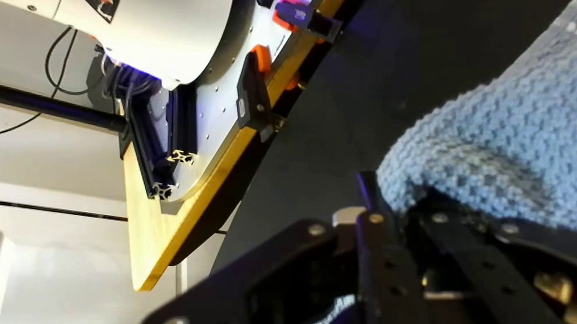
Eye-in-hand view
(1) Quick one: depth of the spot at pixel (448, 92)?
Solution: Looks like 21.4 cm.
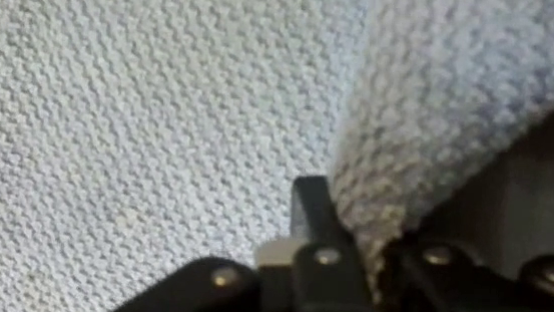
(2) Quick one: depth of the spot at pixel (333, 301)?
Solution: Looks like 11.5 cm.
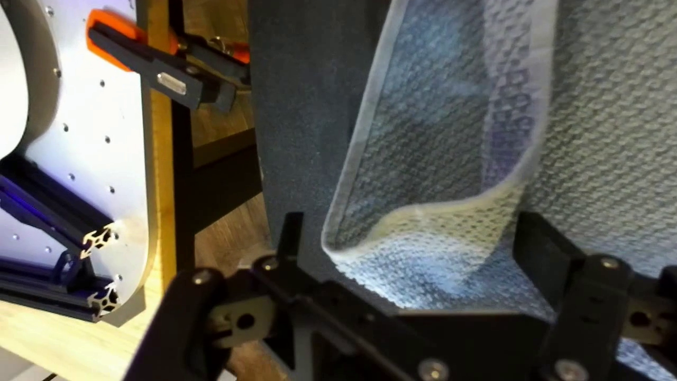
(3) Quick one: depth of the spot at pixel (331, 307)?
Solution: Looks like 8.9 cm.
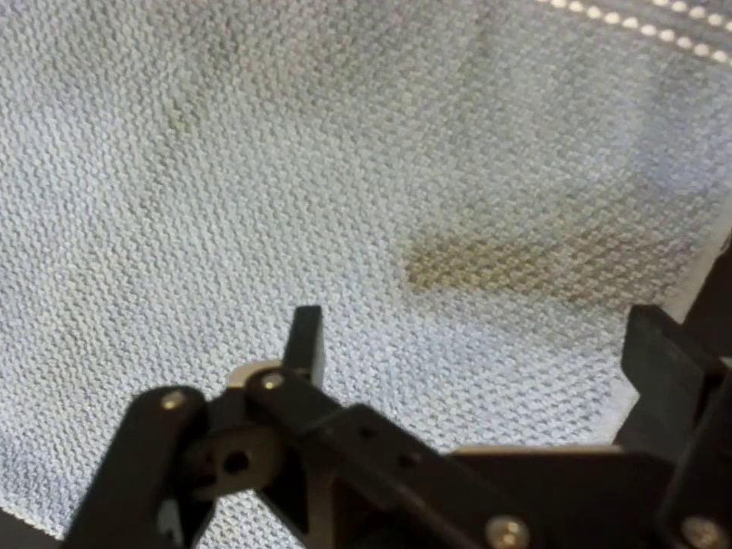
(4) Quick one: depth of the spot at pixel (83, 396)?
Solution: Looks like 25.1 cm.
